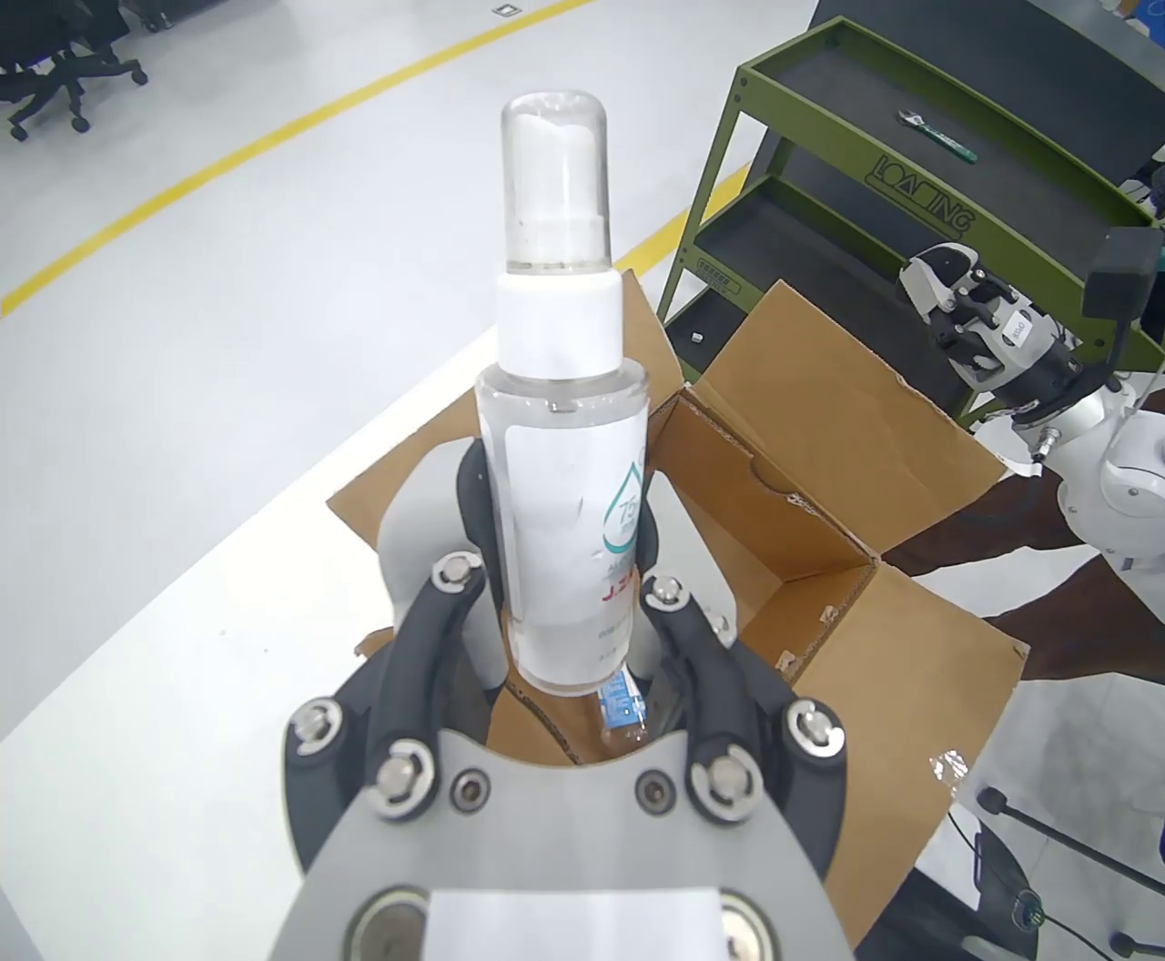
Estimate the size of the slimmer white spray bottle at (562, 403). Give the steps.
True size ≈ 14.8 cm
Endpoints: (562, 92), (562, 694)
Size in pixels = 694 − 92 = 602 px
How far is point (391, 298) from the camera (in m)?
1.41
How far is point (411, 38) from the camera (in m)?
1.91
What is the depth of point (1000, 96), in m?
0.67
